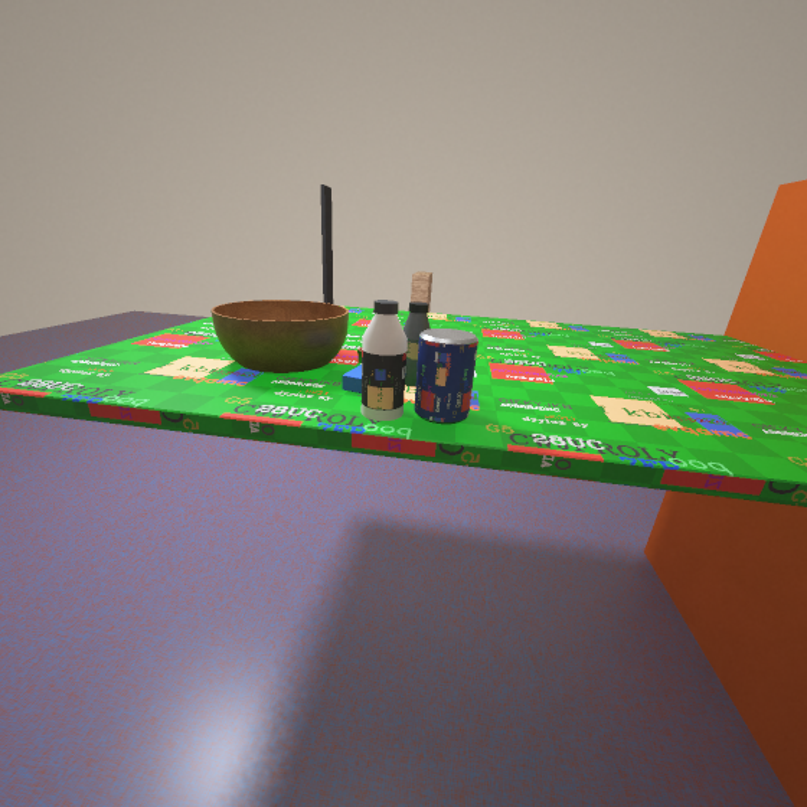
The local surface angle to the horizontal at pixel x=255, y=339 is 83 deg.
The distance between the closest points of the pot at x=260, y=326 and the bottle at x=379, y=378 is 5.9 inches.
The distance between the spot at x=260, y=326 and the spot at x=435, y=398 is 11.8 inches.
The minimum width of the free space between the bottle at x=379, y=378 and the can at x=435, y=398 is 0.6 inches.
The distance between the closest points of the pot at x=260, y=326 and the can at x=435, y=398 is 7.7 inches.
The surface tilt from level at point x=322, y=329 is 87 deg.
